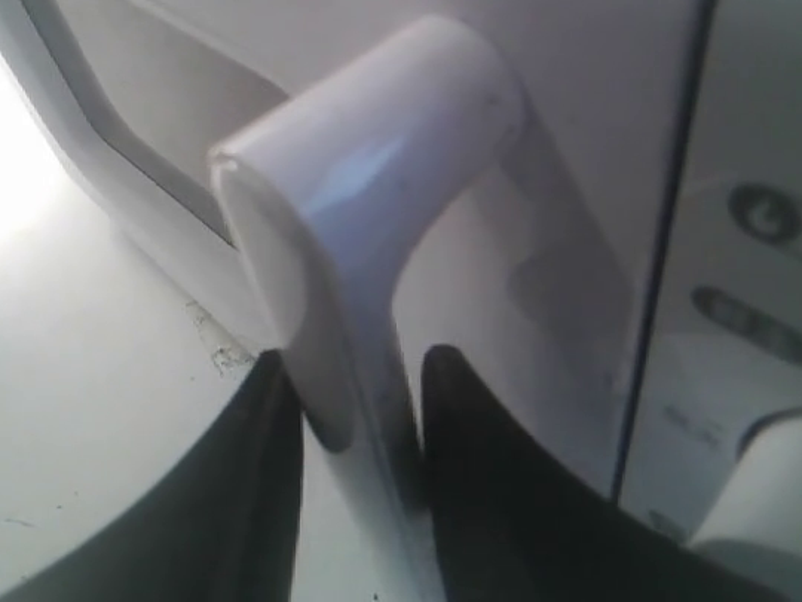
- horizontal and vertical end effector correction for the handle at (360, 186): Right: 0.000 metres, then up: 0.048 metres
